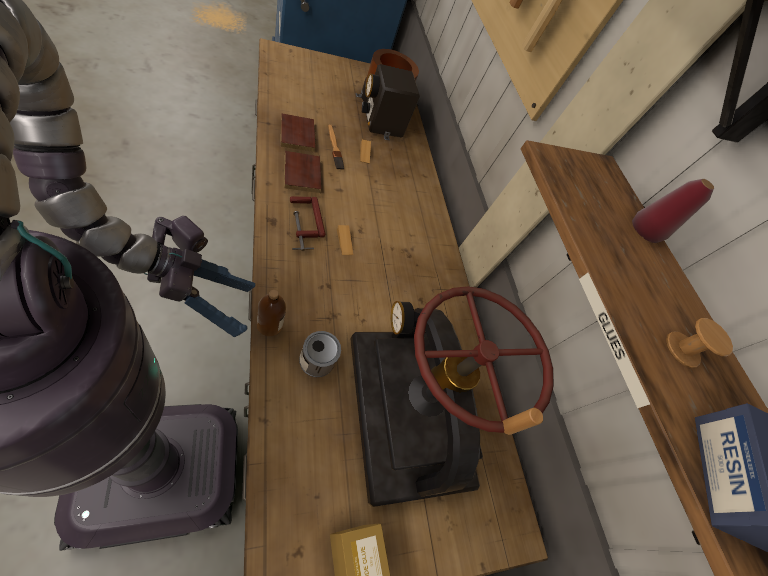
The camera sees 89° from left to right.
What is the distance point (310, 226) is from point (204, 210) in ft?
3.985

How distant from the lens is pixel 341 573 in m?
0.744

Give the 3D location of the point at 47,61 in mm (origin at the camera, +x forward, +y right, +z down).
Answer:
(532, -460, -309)

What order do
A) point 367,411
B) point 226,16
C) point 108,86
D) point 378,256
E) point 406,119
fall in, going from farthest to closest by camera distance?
point 226,16 → point 108,86 → point 406,119 → point 378,256 → point 367,411

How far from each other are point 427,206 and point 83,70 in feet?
8.116

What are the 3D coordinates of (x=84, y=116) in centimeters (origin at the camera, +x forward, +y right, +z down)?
(224.0, -172.3, -98.7)

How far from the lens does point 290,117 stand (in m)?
1.451

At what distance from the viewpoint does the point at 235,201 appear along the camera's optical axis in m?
2.254

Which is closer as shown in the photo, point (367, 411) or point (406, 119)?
point (367, 411)

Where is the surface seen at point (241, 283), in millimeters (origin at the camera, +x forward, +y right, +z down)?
(916, -335, -11)

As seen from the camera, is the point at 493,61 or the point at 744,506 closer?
the point at 744,506

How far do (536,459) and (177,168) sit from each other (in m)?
2.312

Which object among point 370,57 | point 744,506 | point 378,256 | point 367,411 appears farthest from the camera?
point 370,57

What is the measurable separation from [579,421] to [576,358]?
0.149 m

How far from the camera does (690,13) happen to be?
0.679 metres

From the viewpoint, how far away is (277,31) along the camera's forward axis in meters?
2.231

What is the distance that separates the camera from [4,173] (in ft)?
1.173

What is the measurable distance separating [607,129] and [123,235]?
993 millimetres

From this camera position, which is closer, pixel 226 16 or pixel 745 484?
pixel 745 484

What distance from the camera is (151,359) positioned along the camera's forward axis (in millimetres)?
637

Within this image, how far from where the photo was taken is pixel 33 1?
2.593 m

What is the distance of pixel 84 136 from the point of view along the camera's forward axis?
2.171 meters

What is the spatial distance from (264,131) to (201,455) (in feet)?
3.881
